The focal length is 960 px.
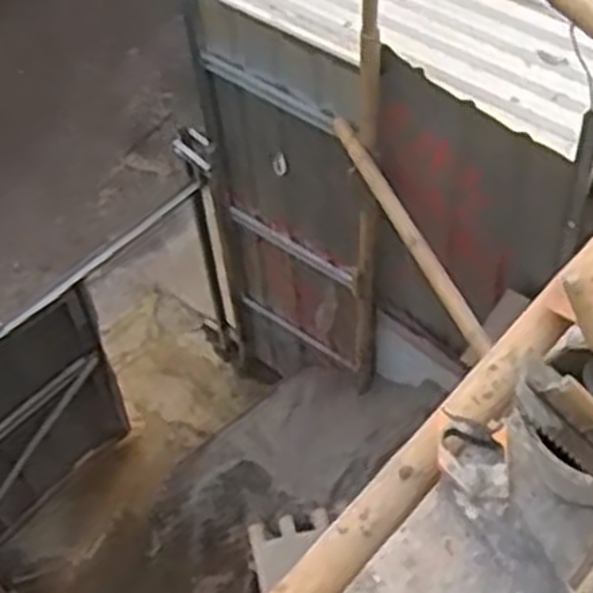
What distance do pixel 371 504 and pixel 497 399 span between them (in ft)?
0.925

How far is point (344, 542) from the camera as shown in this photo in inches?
57.88

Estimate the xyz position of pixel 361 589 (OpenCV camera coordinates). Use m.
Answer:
(0.096, 0.416, 1.407)

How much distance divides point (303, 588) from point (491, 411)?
0.419m

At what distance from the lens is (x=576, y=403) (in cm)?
137.7

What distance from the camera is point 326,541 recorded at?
148.2cm

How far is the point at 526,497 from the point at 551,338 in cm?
30.2

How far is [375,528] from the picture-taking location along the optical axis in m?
1.474

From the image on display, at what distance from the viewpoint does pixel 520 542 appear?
1396mm

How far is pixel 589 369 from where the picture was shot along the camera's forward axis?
1453 millimetres

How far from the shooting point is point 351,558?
4.783 feet

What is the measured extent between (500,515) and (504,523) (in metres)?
0.013

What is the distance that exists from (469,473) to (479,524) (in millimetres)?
79

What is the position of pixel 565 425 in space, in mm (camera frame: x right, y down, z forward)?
(389, 186, 1382)

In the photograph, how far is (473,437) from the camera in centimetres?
150.8

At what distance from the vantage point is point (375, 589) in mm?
1405

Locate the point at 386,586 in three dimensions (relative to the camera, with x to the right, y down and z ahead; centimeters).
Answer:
(13.0, 41.2, 140.3)

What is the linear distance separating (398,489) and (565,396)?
302 mm
